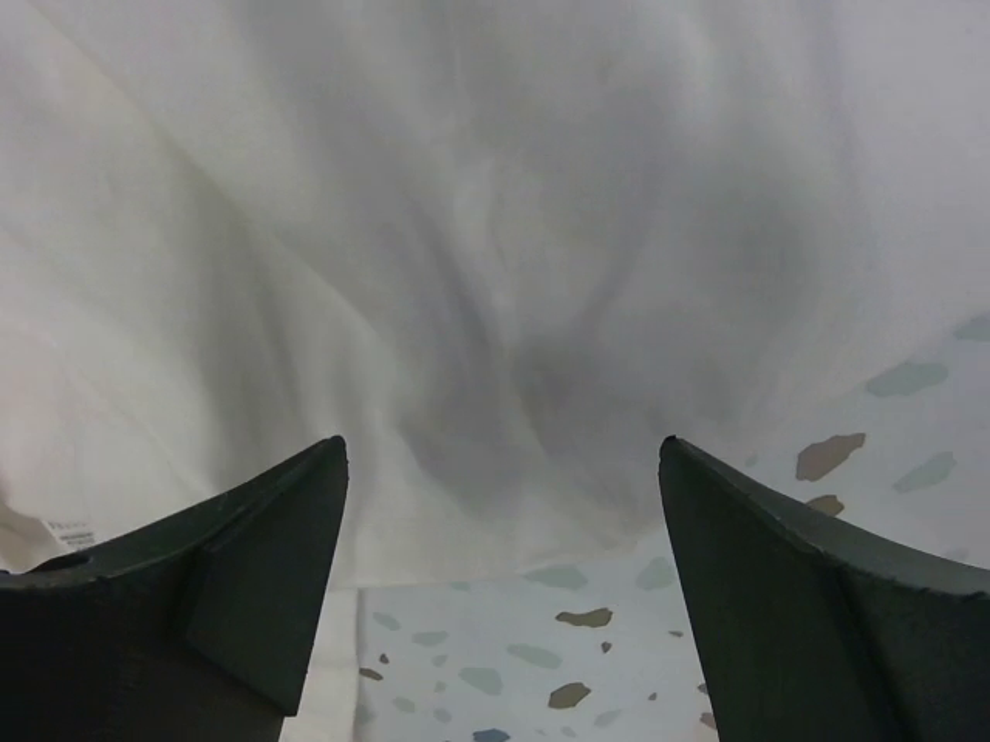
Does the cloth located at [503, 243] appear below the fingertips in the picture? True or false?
False.
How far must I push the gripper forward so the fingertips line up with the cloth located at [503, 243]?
1.4 inches.
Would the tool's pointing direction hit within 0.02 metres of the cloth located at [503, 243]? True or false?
False.
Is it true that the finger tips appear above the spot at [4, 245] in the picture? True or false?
False.
